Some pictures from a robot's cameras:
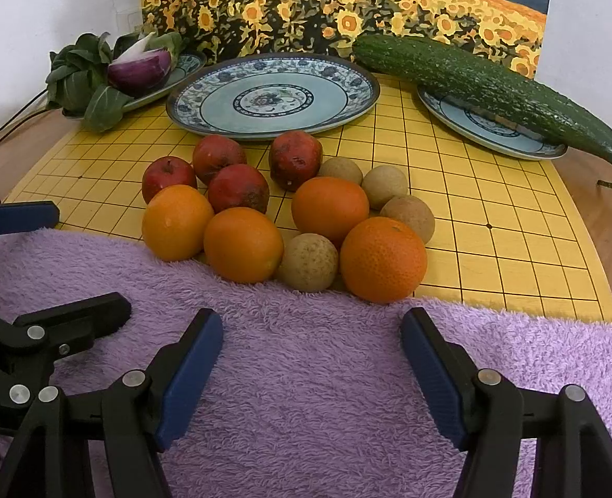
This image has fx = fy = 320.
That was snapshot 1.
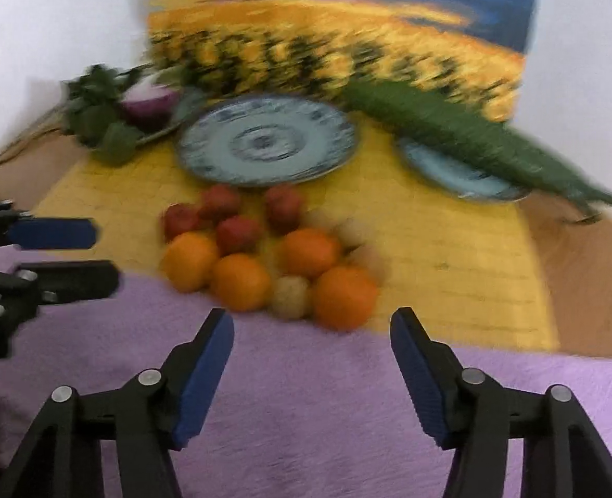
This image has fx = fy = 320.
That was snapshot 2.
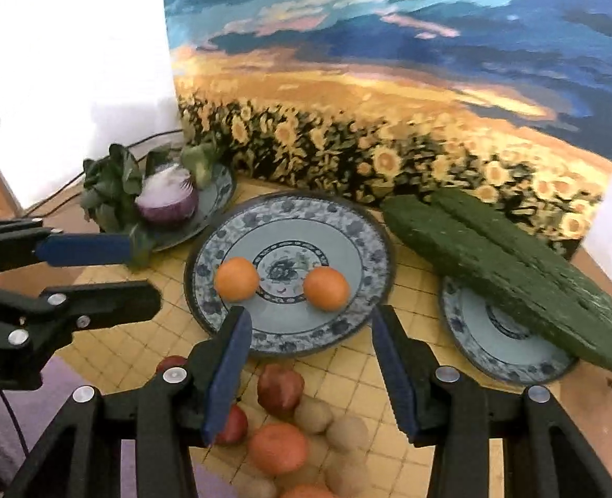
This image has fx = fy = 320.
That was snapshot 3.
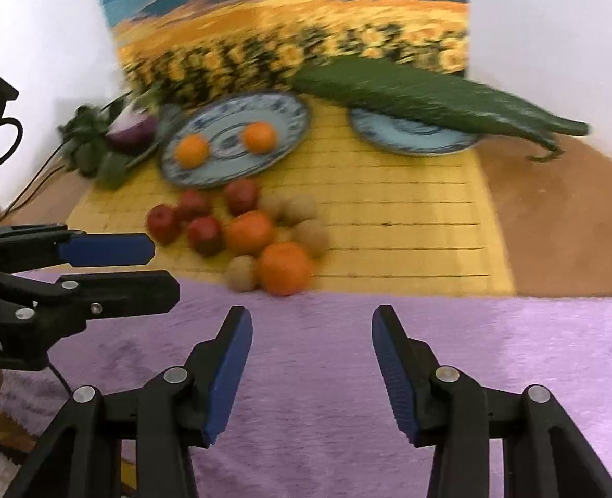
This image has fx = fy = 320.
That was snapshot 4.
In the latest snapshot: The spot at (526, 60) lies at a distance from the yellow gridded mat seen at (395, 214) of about 26.4 cm.
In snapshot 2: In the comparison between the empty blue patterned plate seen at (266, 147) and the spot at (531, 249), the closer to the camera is the spot at (531, 249).
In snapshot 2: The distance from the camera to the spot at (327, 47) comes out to 31.6 cm.
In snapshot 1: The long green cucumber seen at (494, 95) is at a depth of 19.7 cm.
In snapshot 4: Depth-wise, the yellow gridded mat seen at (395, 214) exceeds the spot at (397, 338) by 14.2 cm.
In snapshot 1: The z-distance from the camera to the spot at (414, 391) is 10.2 cm.
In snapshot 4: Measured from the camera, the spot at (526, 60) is 25.4 cm away.
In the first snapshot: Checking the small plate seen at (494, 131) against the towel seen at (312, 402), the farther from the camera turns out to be the small plate.
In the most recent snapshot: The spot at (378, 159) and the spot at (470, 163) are 8.7 cm apart.
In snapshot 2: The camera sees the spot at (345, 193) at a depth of 25.9 cm.
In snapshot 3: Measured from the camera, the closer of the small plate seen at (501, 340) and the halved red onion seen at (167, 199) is the small plate.
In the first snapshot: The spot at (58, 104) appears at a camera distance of 22.8 cm.
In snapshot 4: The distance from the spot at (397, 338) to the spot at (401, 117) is 26.9 cm.
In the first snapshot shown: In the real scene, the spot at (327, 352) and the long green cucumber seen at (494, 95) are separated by 22.7 cm, point to point.
